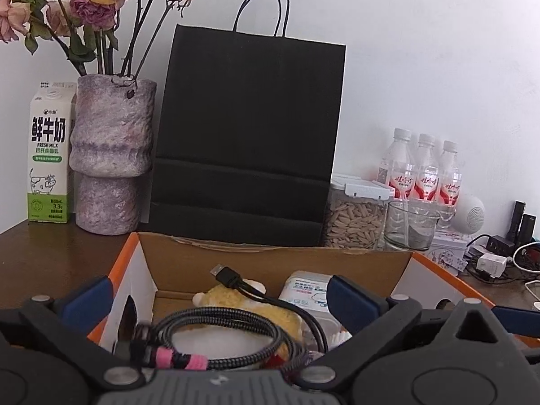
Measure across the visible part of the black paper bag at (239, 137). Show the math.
Physical span ~ 25.1 cm
Edge pixels: (159, 126), (334, 150)
Apparent span = sqrt((334 - 159)**2 + (150 - 126)**2) = 177 px
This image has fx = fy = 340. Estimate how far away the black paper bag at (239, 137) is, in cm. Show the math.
Depth = focal length * physical span / apparent span = 340 * 25.1 / 177 = 48.2 cm
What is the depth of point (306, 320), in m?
0.229
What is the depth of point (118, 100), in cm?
44.6
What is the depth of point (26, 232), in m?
0.452
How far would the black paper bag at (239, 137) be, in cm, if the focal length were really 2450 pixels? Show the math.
Depth = focal length * physical span / apparent span = 2450 * 25.1 / 177 = 347.4 cm
